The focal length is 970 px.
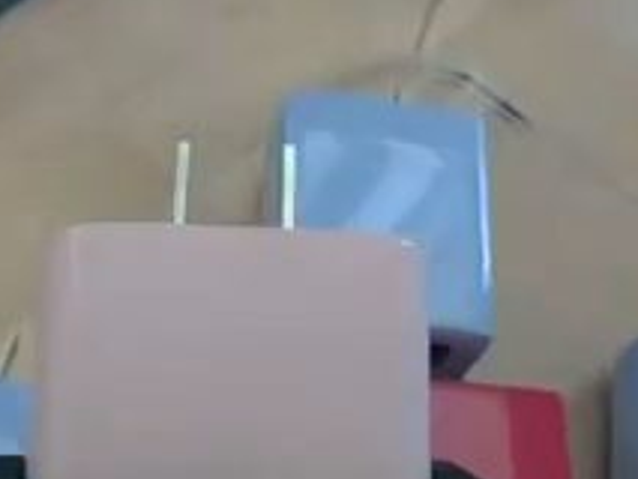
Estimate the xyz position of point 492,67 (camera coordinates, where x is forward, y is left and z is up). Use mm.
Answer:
(275, -44, 45)

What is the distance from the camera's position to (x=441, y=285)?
0.199m

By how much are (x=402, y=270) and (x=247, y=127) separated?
14.6 cm

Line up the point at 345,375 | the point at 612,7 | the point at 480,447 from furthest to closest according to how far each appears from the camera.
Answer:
1. the point at 612,7
2. the point at 480,447
3. the point at 345,375

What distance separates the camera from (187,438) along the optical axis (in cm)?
9.8

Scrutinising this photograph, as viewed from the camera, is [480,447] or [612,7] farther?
[612,7]

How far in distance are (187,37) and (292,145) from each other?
0.064 metres

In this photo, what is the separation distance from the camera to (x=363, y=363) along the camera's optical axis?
0.337ft

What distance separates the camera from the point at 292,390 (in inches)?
3.96

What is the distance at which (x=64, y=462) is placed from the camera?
96 millimetres

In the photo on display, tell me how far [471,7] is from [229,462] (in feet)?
0.698

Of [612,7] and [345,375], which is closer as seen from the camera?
[345,375]

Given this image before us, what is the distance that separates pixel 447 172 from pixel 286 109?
3.7 cm

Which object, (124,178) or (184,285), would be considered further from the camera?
(124,178)

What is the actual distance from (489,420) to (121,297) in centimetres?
10.1

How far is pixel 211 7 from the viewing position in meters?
0.266

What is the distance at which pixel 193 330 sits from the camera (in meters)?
0.102

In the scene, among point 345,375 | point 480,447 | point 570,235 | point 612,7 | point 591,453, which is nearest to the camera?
point 345,375

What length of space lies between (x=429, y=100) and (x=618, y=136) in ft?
0.161

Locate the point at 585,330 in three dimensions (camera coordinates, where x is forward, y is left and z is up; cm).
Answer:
(23.6, -5.9, -2.1)

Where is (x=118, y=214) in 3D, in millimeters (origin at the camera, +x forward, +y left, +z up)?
(225, 47, 6)

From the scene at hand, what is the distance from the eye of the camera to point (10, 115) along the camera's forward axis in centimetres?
23.3

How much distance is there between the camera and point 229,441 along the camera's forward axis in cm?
9.8
